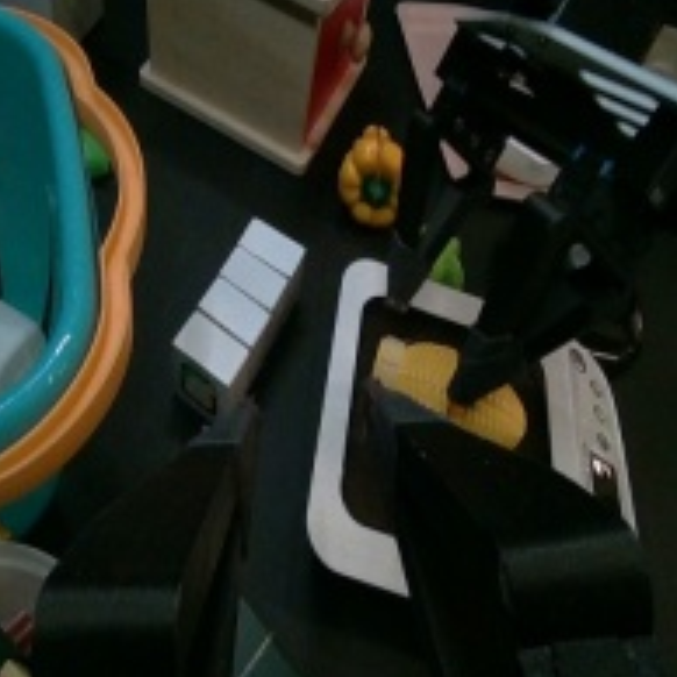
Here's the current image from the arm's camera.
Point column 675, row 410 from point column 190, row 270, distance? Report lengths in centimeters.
about 35.1 centimeters
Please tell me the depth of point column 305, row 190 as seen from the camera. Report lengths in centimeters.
about 42.6 centimeters
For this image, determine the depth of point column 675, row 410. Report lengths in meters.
about 0.406 meters
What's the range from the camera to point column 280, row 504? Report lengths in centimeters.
about 30.3 centimeters
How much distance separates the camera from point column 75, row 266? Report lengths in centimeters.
about 17.8 centimeters
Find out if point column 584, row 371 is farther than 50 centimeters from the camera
nope
